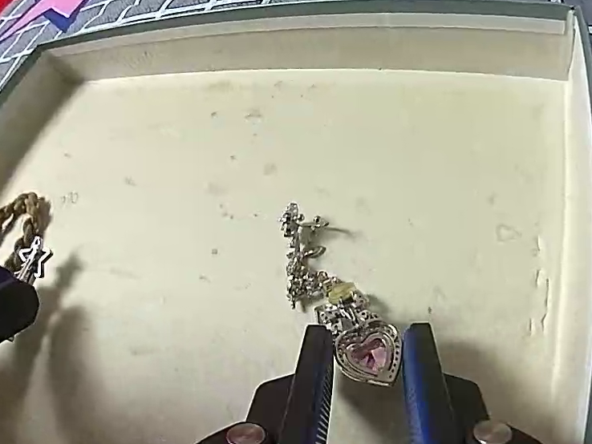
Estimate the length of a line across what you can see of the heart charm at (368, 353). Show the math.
Actual size ≈ 1.6 cm
Edge pixels: (368, 323), (368, 382)
Size in pixels = 382 - 323 = 59 px
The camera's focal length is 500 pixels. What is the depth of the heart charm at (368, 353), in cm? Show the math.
Distance = focal length × actual size / size in pixels = 500 × 1.6 / 59 = 13.6 cm
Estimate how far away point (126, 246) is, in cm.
17.4
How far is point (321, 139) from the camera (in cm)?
18.4
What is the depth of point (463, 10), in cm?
16.8
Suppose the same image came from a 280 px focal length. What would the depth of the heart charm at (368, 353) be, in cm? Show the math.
Distance = focal length × actual size / size in pixels = 280 × 1.6 / 59 = 7.6 cm
